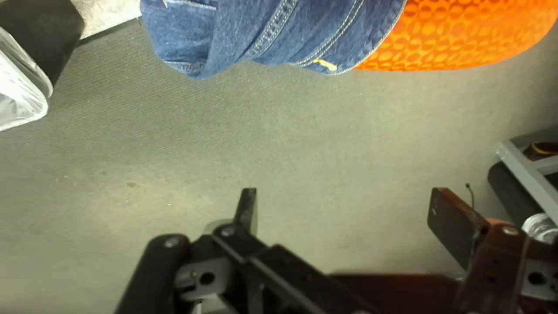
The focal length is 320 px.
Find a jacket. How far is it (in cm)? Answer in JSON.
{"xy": [262, 35], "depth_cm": 27.8}
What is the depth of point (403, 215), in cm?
227.3
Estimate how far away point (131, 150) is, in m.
1.613
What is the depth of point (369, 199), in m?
2.099
